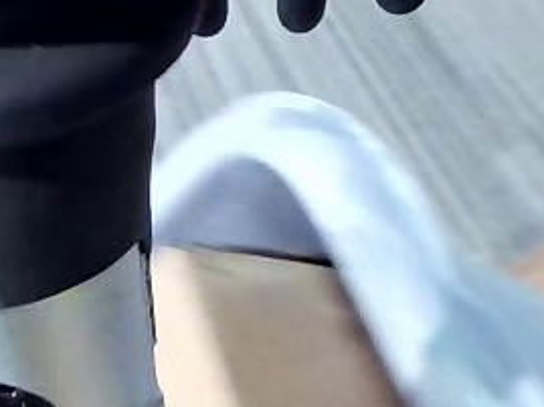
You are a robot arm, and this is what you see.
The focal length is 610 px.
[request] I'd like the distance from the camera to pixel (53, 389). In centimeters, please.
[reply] Looks like 6.6 centimeters.
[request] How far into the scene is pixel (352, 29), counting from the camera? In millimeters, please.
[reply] Somewhere near 810 millimeters.
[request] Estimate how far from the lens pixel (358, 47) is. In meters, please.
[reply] 0.799 meters, roughly.
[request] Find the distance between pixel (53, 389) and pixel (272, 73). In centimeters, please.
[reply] About 84.9 centimeters apart.
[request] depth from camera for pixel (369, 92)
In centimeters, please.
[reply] Maybe 78.1 centimeters.
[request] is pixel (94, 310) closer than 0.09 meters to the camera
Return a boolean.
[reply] True
